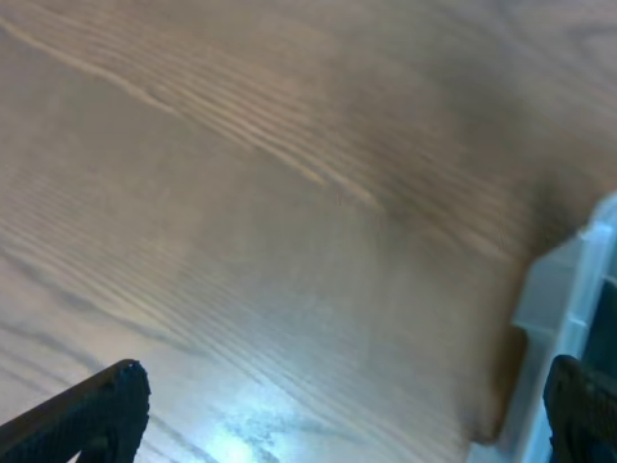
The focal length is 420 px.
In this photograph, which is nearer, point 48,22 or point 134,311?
point 134,311

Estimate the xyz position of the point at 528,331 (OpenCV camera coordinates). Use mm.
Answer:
(187, 85, 340)

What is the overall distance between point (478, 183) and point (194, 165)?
267mm

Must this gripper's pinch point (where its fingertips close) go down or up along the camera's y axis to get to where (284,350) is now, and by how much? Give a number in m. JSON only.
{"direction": "down", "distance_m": 0.069}

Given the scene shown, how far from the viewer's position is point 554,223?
0.36 m

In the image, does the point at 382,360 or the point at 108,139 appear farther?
the point at 108,139

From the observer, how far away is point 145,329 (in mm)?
376

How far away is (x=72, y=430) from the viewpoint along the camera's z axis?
0.07 metres

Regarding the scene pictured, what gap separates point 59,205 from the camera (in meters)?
0.41

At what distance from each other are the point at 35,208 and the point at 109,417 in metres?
0.39

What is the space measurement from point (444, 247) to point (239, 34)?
0.29m

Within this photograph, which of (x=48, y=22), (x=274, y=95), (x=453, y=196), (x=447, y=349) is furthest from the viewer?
(x=48, y=22)

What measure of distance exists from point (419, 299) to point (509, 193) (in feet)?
0.42

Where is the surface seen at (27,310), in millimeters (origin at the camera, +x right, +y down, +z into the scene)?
(-250, 71, 388)

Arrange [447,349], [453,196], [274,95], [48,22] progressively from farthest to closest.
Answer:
[48,22], [274,95], [453,196], [447,349]

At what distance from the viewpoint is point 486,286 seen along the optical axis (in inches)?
14.06

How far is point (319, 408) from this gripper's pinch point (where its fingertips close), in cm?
28.0

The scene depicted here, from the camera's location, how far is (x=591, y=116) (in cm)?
37.9

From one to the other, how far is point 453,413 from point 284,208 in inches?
9.01

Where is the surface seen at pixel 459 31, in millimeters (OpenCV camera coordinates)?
(152, -202, 409)

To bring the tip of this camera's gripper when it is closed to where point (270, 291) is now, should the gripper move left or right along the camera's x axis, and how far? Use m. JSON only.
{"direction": "left", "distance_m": 0.039}

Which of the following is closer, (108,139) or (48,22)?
(108,139)

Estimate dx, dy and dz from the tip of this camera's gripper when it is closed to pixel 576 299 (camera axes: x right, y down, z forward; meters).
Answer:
(0.144, 0.004, 0.126)

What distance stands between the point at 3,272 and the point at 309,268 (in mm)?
279

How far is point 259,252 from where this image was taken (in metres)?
0.38

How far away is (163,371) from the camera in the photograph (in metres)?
0.37

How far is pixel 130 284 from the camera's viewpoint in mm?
385
